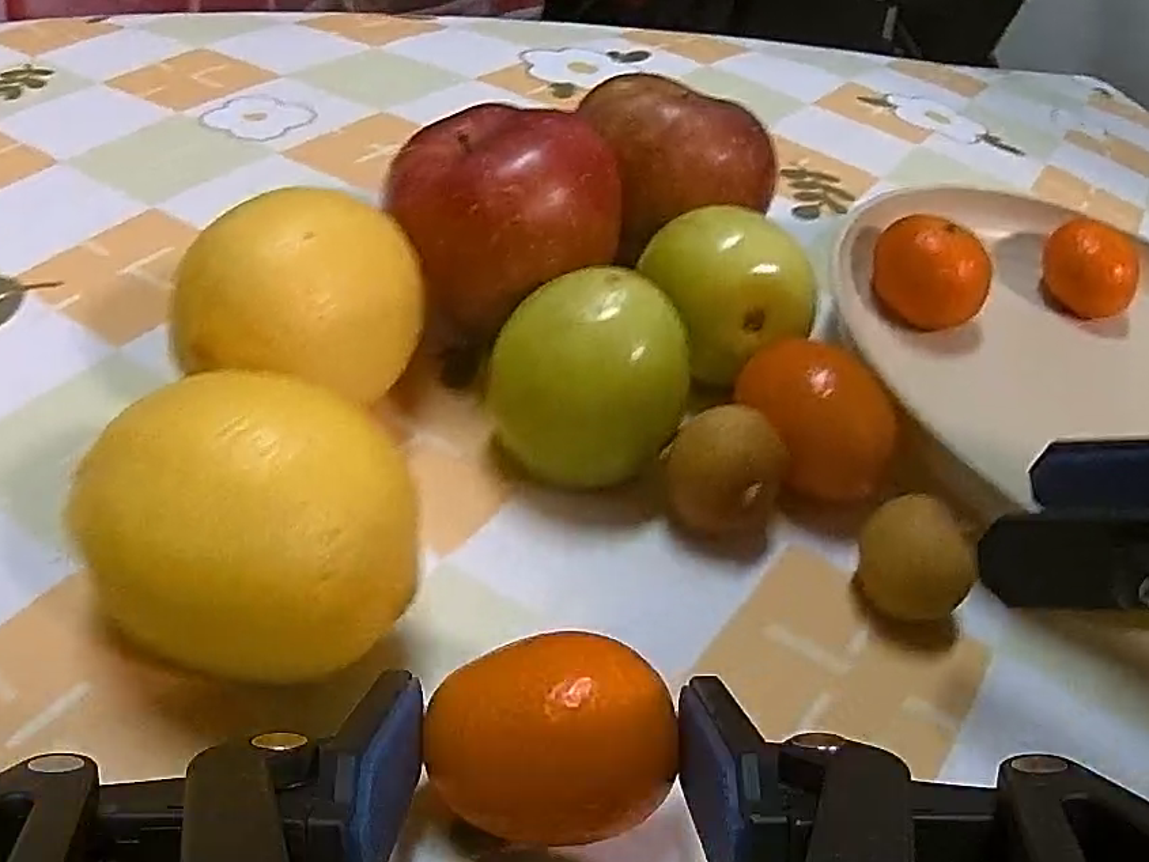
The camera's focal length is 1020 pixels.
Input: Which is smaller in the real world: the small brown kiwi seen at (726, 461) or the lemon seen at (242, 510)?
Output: The small brown kiwi
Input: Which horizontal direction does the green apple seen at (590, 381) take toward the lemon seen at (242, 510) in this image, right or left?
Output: Left
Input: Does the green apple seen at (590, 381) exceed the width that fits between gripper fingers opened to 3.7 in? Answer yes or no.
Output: No
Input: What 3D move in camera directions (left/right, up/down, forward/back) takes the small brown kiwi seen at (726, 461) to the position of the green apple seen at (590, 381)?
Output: Left by 1.2 in, up by 0.7 in and back by 0.1 in
